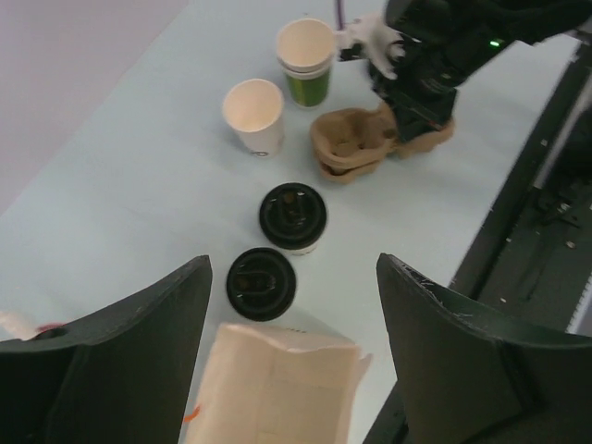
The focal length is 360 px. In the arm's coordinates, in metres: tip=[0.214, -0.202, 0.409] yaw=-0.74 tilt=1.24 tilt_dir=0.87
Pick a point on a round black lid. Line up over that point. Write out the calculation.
Round black lid: at (262, 277)
Spot straight below the gripper: (328, 332)
Error right in the picture ≈ -0.074 m
Error up in the picture ≈ 0.059 m
Picture right, in the arm's axes = (cos(yaw), sin(yaw)) = (cos(-0.74), sin(-0.74)) = (0.738, -0.674)
Picture up, in the arm's axes = (-sin(yaw), cos(yaw)) = (0.674, 0.738)
Move = error right * picture right + error up * picture up = -0.074 * (0.738, -0.674) + 0.059 * (0.674, 0.738) = (-0.015, 0.093) m
New position = tip + move = (0.214, -0.202) + (-0.015, 0.093) = (0.199, -0.109) m
Distance to move = sqrt((-0.015)^2 + 0.093^2) = 0.094 m
Lined up already (within 0.02 m)? 0.094 >= 0.02, so no
